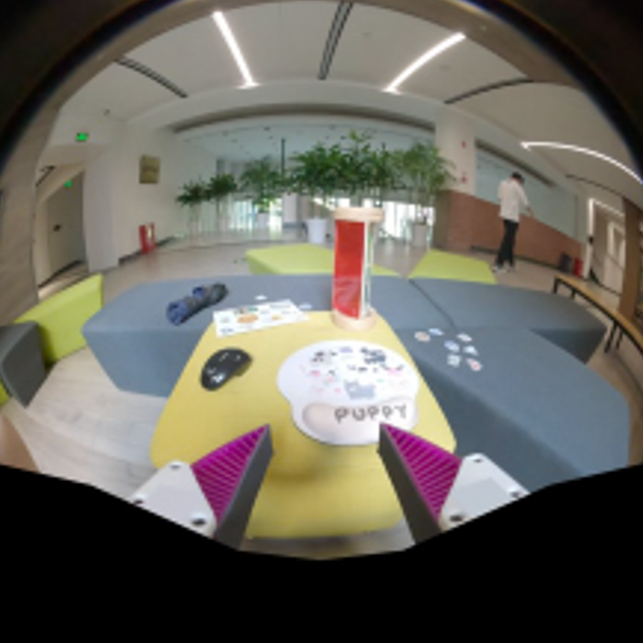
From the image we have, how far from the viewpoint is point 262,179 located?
17.052ft

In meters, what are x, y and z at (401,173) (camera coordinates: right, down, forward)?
(1.333, -2.476, 3.665)

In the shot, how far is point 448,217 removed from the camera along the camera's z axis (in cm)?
409.1

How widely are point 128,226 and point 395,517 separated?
18.030 feet

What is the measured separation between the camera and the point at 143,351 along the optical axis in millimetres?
718

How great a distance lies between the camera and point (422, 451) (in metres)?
0.110

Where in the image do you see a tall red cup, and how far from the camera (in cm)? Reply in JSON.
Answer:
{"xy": [348, 268], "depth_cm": 51.6}

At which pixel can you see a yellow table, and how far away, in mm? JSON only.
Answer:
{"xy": [285, 484], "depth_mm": 246}

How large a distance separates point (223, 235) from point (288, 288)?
5.051 metres

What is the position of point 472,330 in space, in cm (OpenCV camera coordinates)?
(42.6, 2.3, 64.3)

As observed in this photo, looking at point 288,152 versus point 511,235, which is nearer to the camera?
point 511,235

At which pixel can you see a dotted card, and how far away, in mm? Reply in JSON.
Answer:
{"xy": [448, 345], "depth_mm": 573}

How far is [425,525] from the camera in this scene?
0.213 feet

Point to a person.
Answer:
(514, 217)

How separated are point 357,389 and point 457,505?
1.020 feet

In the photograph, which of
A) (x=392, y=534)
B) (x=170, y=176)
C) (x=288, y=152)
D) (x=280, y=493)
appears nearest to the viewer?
(x=280, y=493)

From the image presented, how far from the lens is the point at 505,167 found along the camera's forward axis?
4.818 m

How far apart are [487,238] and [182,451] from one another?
5.917 metres

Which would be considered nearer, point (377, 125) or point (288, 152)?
point (377, 125)

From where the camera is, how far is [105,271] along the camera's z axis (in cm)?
332.0

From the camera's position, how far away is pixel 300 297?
0.833 metres
